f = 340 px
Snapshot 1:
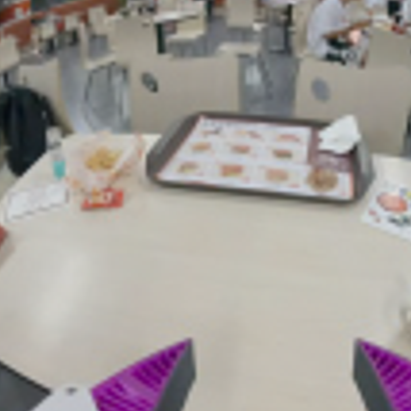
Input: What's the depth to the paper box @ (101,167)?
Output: 616 mm
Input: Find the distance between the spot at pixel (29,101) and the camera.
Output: 1148 mm
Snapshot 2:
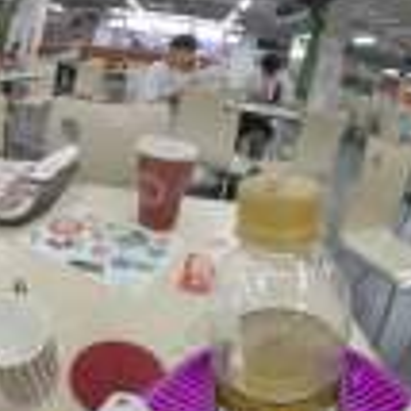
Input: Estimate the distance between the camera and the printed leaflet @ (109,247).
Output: 443 mm
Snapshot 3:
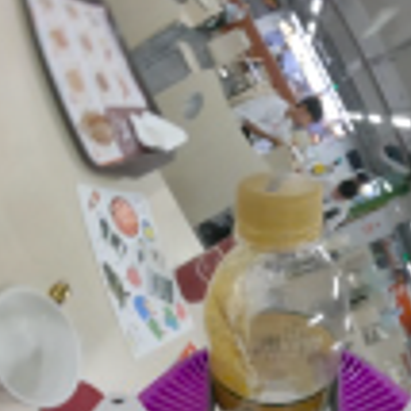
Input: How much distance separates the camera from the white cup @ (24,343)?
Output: 215 mm
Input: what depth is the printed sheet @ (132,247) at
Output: 424 mm
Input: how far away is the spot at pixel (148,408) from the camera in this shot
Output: 90 mm
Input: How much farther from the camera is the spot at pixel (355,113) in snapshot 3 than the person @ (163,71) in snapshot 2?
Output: 4767 mm
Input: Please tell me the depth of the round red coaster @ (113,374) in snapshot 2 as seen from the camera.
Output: 259 mm
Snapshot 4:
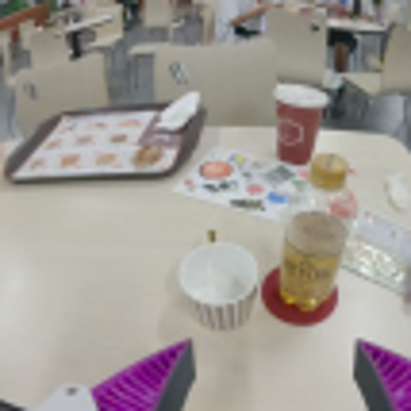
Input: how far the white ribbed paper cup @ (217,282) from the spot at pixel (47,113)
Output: 861 mm
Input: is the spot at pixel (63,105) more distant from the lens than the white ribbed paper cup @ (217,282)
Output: Yes
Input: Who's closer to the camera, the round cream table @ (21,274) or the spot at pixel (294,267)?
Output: The spot at pixel (294,267)
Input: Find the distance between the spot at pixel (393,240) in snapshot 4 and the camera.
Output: 410 mm
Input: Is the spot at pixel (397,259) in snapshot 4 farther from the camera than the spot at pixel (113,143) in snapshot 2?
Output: No
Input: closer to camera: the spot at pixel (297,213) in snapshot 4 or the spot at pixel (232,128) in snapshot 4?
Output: The spot at pixel (297,213) in snapshot 4
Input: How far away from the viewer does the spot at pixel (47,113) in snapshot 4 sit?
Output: 946 mm
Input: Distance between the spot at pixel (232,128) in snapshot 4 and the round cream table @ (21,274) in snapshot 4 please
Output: 485 mm
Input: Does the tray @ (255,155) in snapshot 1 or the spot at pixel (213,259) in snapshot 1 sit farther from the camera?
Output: The tray @ (255,155) in snapshot 1
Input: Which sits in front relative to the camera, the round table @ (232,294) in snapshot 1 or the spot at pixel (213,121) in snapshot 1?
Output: The round table @ (232,294) in snapshot 1
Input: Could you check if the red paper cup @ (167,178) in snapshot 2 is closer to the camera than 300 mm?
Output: No
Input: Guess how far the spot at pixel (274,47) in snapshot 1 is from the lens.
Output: 4355 mm
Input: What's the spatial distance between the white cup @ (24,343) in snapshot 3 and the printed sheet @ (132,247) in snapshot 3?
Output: 221 mm
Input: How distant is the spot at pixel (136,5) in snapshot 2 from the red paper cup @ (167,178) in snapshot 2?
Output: 7875 mm
